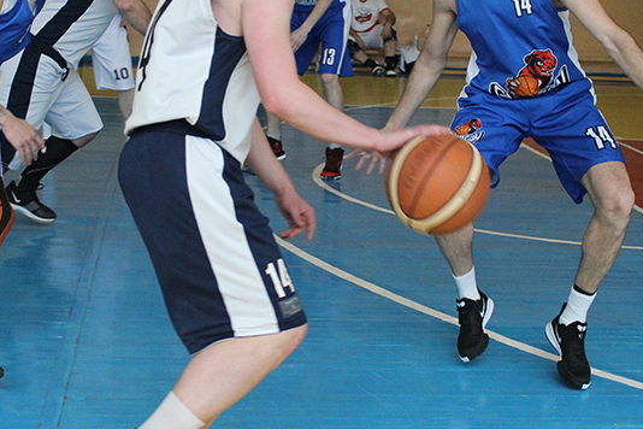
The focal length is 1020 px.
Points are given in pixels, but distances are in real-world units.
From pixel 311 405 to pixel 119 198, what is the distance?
131 inches

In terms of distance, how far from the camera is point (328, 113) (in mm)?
2348

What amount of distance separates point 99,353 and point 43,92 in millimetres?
2225

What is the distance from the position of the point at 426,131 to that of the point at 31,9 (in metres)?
1.95

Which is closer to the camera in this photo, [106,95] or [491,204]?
[491,204]

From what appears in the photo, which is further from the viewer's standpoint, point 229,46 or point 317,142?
point 317,142

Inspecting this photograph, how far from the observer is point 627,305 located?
493 cm

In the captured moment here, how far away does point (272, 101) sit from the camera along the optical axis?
2.34 meters

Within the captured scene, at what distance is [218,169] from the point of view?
2496 mm

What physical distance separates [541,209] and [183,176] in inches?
187

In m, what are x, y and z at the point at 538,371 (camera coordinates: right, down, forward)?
(0.82, 0.60, 4.01)

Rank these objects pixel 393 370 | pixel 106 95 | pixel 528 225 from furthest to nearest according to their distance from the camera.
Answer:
pixel 106 95 → pixel 528 225 → pixel 393 370

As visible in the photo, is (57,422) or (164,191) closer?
(164,191)

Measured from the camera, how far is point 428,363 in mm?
4031

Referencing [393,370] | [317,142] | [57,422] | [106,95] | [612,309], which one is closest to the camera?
[57,422]

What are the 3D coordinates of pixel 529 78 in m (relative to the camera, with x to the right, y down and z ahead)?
(0.80, -0.53, 4.00)

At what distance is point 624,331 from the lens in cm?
455

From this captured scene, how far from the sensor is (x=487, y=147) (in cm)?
399

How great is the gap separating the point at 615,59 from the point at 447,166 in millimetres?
1425

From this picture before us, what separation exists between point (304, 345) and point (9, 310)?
1289 mm

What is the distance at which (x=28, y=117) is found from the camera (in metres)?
5.60

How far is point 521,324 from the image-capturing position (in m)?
4.57

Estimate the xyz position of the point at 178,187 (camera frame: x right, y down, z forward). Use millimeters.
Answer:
(-347, -66, 2465)
